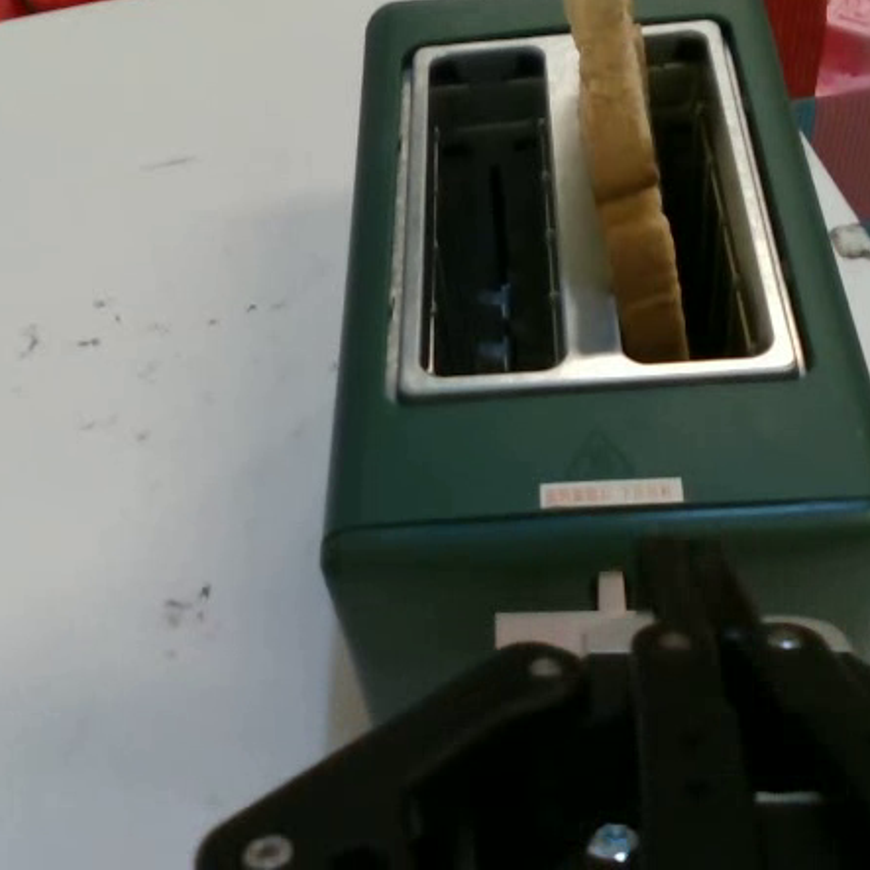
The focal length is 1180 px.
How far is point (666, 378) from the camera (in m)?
0.270
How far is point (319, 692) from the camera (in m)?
0.402
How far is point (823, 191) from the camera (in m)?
0.539
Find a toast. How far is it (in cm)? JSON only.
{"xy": [625, 163], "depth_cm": 27.2}
